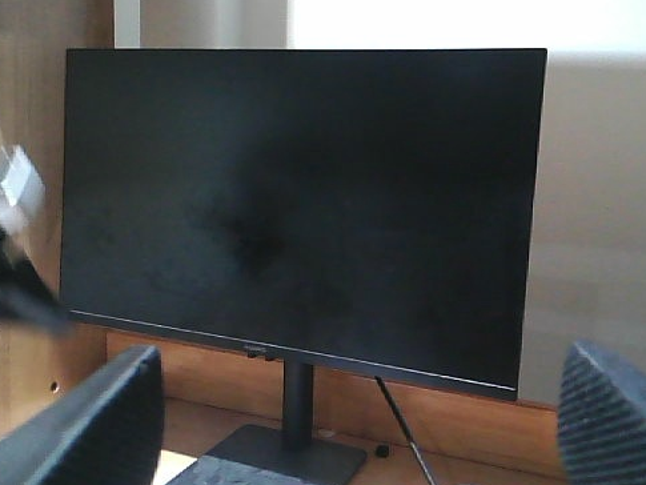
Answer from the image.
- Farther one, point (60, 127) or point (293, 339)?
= point (60, 127)
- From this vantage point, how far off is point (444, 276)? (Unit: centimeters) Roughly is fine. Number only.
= 62
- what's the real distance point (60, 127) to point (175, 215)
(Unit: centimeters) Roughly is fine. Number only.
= 25
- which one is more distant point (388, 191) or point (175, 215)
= point (175, 215)
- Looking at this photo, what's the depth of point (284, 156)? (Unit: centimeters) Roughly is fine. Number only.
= 68
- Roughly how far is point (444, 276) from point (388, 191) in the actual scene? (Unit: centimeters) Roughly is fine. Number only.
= 10
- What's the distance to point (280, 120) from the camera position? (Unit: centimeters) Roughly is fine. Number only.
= 68
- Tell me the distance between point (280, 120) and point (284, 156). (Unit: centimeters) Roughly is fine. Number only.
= 4
